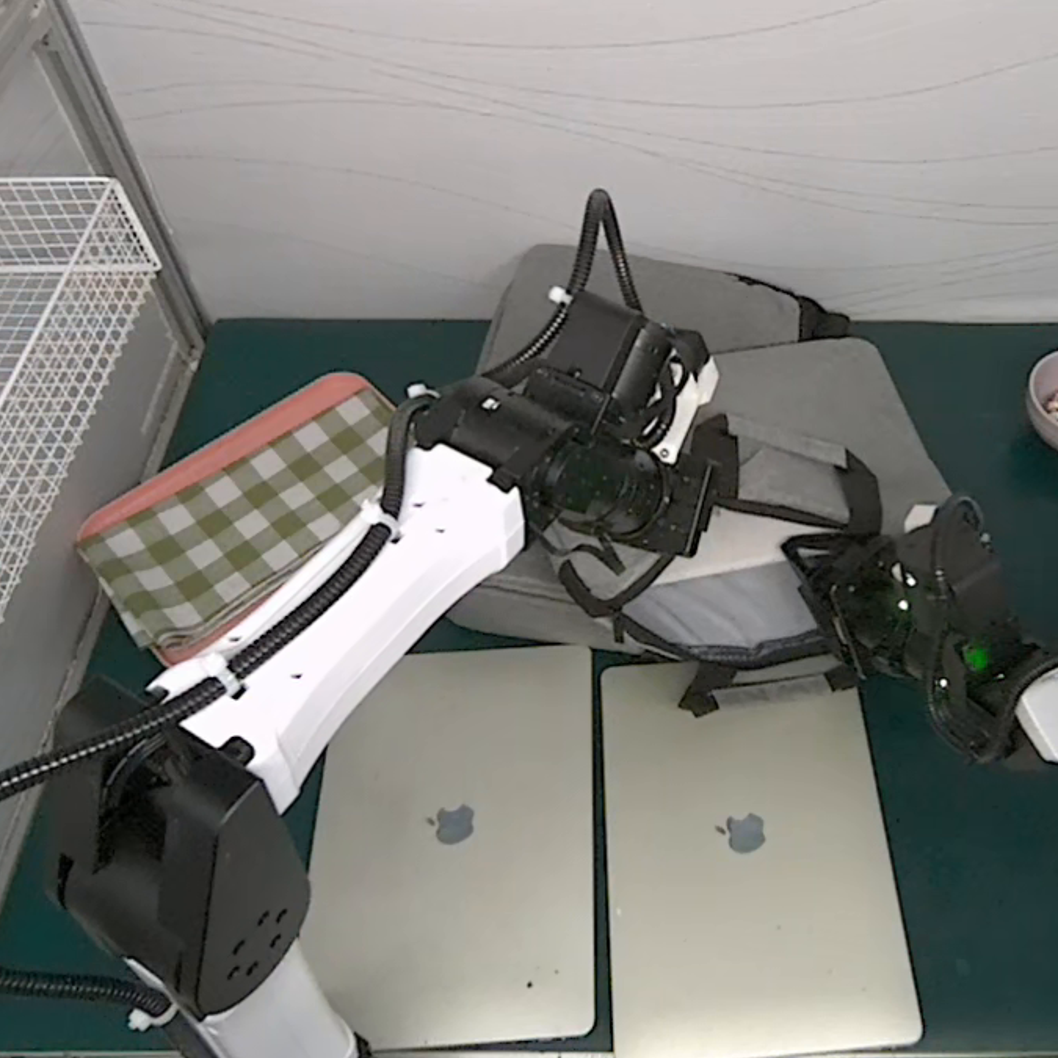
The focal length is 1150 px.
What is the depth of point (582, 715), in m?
0.94
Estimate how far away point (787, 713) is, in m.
0.93
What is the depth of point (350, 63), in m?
1.02
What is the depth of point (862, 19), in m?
0.99
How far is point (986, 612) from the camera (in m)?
0.76
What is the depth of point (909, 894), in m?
0.87
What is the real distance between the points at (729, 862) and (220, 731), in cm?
51.1
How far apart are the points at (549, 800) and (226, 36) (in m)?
0.70
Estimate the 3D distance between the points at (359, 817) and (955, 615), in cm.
48.9
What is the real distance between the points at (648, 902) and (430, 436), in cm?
45.3
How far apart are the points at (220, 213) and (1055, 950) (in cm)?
100.7
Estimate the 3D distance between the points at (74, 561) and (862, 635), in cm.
70.8
